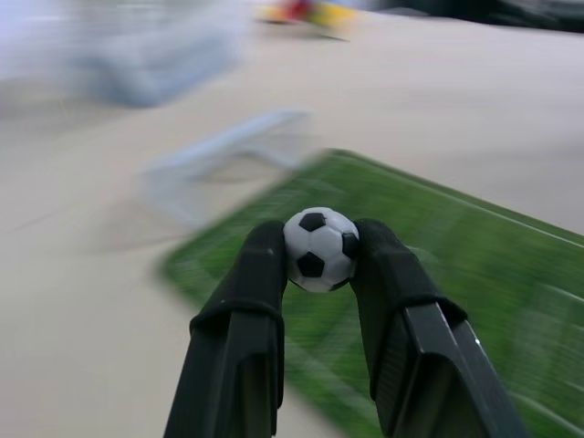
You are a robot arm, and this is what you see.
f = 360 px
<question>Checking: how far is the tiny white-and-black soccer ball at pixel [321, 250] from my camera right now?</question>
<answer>87 mm.</answer>
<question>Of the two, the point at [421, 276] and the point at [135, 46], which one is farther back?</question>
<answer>The farther one is the point at [135, 46].</answer>
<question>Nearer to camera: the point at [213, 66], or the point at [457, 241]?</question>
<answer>Should be the point at [457, 241].</answer>
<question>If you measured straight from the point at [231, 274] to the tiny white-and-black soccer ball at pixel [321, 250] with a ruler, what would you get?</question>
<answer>24 mm</answer>
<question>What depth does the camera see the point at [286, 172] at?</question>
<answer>Somewhere near 313 mm.</answer>
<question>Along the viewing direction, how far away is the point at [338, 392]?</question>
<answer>Depth: 160 mm.</answer>
